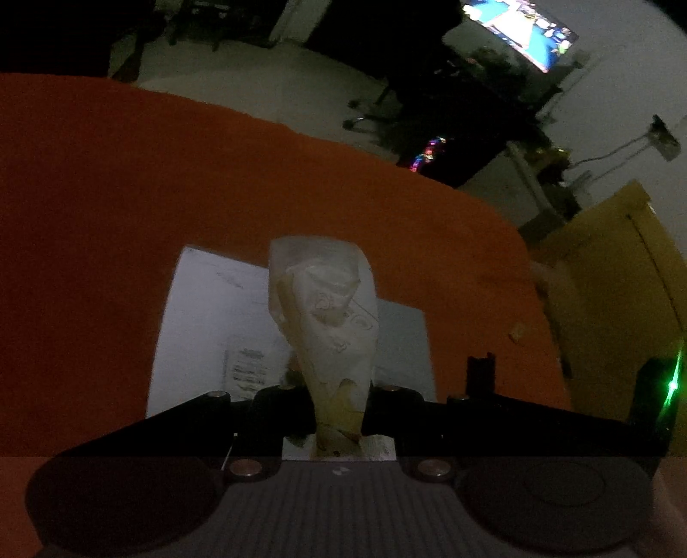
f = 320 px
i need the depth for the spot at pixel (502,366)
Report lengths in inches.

22.5

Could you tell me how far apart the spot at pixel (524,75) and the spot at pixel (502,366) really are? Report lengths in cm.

172.2

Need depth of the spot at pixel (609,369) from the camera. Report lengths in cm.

66.7

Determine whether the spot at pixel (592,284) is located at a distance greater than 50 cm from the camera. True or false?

true

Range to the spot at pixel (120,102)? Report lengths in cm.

39.6

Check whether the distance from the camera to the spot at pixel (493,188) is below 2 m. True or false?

true

